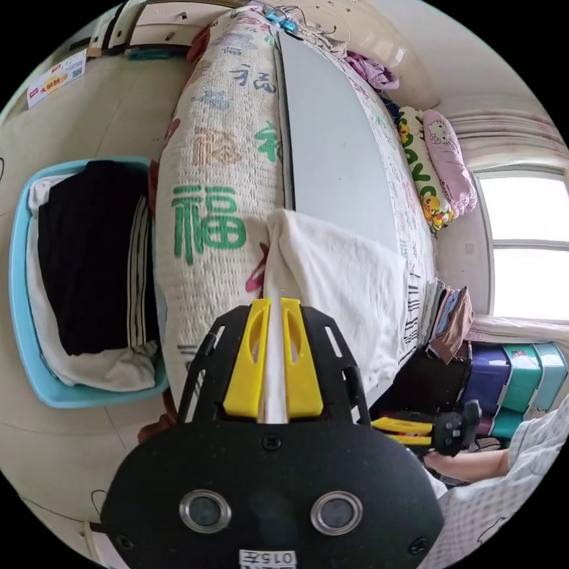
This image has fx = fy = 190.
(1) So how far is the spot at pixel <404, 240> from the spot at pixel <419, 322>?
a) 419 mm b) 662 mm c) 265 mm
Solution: a
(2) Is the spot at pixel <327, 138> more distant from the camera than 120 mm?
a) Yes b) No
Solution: a
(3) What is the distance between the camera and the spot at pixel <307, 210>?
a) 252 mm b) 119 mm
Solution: a
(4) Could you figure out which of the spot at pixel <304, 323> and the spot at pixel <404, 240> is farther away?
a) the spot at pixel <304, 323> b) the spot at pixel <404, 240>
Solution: b
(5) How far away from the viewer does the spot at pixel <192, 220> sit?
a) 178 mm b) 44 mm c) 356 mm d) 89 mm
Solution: a
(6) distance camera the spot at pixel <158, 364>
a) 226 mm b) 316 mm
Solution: b
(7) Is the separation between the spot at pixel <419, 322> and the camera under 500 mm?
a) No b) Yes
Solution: a
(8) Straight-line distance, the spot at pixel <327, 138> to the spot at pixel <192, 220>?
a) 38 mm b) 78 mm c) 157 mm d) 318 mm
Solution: d
